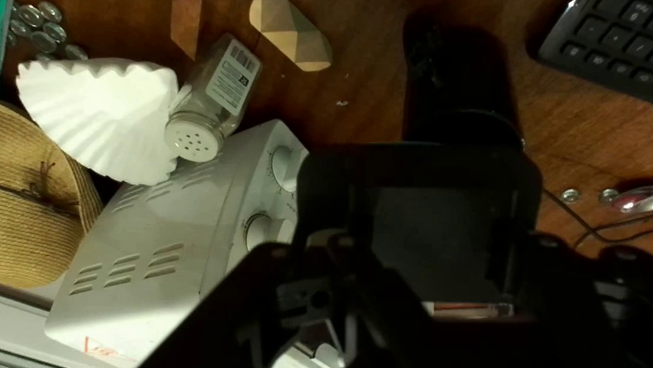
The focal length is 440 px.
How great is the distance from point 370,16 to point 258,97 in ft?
0.440

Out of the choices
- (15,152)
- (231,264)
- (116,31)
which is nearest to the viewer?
(231,264)

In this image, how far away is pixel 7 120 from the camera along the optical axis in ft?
1.459

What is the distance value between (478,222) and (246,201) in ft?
0.701

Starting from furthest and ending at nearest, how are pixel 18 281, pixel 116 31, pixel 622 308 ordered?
pixel 18 281, pixel 116 31, pixel 622 308

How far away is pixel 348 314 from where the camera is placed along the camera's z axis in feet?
0.352

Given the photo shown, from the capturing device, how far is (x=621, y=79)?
0.310m

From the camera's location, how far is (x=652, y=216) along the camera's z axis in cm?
43.7

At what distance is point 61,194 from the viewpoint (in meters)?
0.506

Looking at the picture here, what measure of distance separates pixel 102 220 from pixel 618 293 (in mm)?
452

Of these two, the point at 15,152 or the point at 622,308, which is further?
the point at 15,152

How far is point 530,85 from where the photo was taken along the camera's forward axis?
1.152ft

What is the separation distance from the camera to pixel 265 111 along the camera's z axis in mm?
421

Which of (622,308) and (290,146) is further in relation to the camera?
(290,146)

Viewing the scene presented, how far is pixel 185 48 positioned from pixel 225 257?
0.566 feet

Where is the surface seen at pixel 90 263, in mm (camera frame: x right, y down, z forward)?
(-215, 73, 407)

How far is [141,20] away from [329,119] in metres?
0.181

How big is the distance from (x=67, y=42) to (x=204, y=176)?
0.172 meters

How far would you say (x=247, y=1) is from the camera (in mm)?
336

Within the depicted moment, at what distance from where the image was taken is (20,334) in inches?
54.37

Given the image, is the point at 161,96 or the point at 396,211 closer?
the point at 396,211

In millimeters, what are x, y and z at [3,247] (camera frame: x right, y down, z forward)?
(-330, 65, 461)

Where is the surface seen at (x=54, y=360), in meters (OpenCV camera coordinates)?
(-0.838, 0.544, 1.391)
